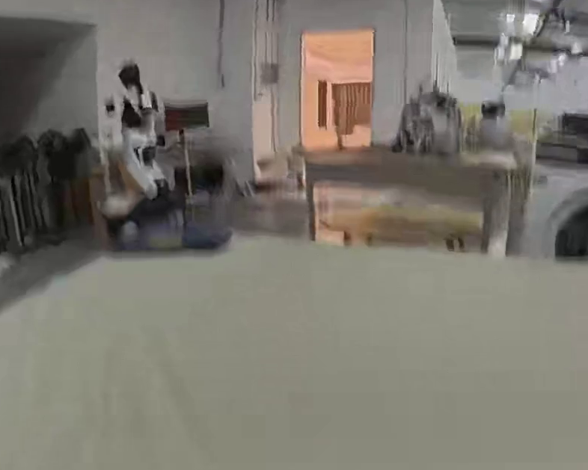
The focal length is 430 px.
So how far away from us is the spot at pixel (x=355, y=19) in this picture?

604.4 centimetres.

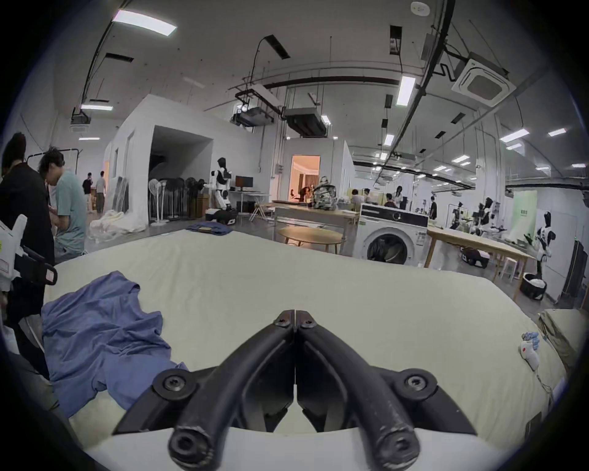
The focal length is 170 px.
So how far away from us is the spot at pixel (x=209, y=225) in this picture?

104.9 centimetres.

